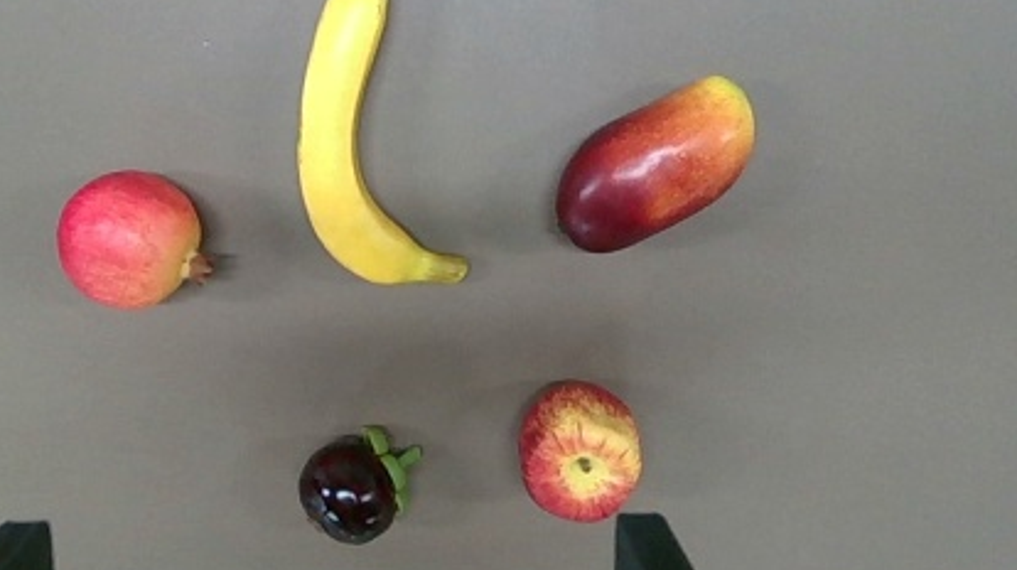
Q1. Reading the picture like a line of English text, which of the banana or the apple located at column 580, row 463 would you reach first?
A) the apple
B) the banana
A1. B) the banana

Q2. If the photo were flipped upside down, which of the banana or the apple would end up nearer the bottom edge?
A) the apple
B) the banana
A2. B) the banana

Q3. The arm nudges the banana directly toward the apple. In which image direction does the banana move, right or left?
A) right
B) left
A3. A) right

